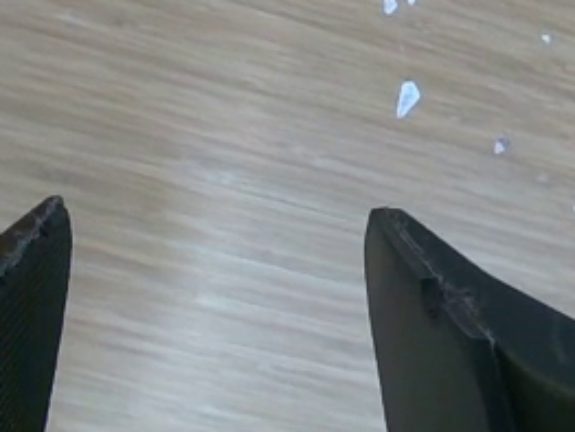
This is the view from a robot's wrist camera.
Along the viewing direction, how far away is point (x=558, y=185)? Round it. Say it as you would aloud.
thirty-nine centimetres

What is the distance between the camera and point (x=571, y=106)? Round it. Say it as you would aloud.
thirty-nine centimetres

Could you check if point (x=341, y=106) is closer to the camera than 70 centimetres?
yep

